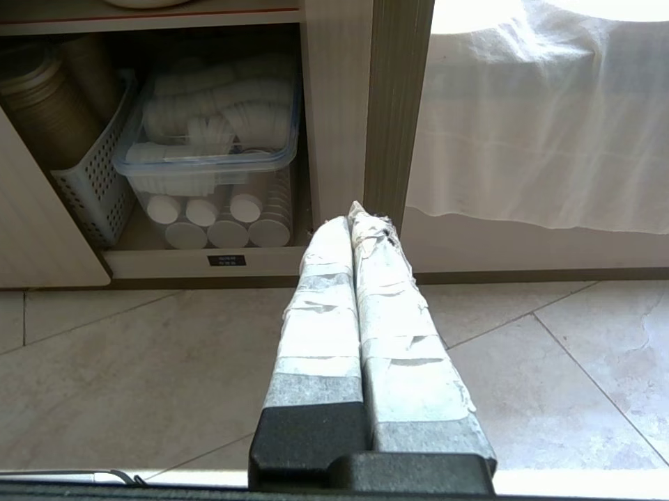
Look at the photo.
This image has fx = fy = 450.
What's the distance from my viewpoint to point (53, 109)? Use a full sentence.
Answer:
In this image, the depth of point (53, 109) is roughly 718 millimetres.
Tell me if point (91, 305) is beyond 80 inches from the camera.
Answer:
Nope
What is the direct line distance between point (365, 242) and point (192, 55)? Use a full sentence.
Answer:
The distance from point (365, 242) to point (192, 55) is 984 millimetres.
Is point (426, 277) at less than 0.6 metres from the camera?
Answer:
Nope
